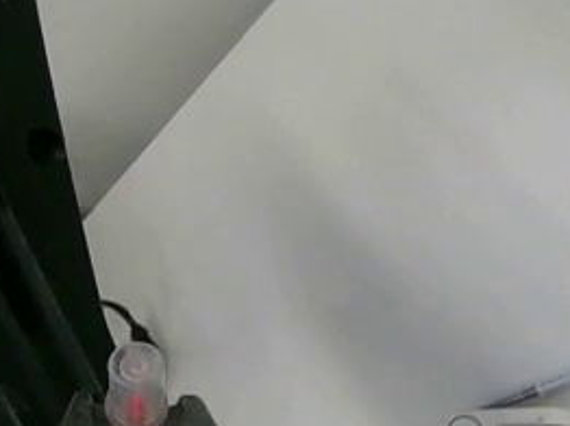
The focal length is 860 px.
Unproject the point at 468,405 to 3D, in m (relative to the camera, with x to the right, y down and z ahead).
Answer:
(0.097, 0.103, 0.468)

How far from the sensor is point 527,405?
17.59 inches

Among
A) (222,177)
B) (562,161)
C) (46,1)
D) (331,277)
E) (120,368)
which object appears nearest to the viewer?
(120,368)

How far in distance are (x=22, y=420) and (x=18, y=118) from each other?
2.35 inches

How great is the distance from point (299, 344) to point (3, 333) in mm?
420

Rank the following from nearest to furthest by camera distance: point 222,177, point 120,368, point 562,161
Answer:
point 120,368 < point 562,161 < point 222,177

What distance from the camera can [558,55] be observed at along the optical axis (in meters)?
0.537

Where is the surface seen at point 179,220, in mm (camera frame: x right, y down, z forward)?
(-90, 7, 719)

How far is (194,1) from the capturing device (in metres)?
0.840

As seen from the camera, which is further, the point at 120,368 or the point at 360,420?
the point at 360,420

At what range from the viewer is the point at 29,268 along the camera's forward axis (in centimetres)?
16.5

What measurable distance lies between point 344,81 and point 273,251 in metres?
0.138

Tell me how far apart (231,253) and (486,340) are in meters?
0.233

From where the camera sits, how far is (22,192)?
16.6 centimetres

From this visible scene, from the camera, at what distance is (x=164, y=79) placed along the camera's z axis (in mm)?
876

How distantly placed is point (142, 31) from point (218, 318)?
33.9 cm

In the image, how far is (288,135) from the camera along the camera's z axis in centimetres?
67.2

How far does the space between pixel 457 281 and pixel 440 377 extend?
0.057 meters

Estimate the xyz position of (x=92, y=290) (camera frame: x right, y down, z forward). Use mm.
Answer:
(-39, 15, 168)

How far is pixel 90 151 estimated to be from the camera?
2.931ft

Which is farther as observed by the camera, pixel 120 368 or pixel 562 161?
pixel 562 161

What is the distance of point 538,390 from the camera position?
442 mm

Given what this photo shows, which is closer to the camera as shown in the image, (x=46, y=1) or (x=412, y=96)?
(x=412, y=96)
